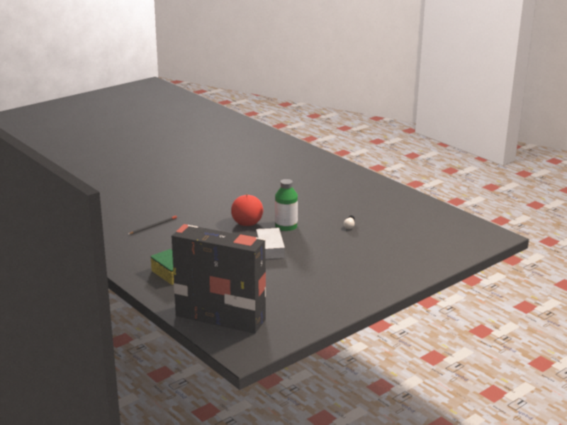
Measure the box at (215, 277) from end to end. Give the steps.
Real size: about 19.6 cm
Edge pixels: (173, 270), (265, 287)
Apparent size = sqrt((265 - 173)^2 + (287 - 270)^2) = 94 px
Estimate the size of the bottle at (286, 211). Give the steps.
Real size: about 13.2 cm
Edge pixels: (286, 179), (286, 230)
Apparent size = 230 - 179 = 51 px
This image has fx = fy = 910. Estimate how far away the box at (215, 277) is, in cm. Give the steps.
Depth = focal length * real size / apparent size = 910 * 19.6 / 94 = 189.7 cm
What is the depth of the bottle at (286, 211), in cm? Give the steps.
Depth = focal length * real size / apparent size = 910 * 13.2 / 51 = 235.5 cm
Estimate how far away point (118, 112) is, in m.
3.104
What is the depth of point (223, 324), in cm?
191.6
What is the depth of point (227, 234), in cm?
187.8
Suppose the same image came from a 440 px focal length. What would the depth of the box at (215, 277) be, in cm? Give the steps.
Depth = focal length * real size / apparent size = 440 * 19.6 / 94 = 91.7 cm
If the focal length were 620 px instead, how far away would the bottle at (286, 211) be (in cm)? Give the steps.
Depth = focal length * real size / apparent size = 620 * 13.2 / 51 = 160.5 cm
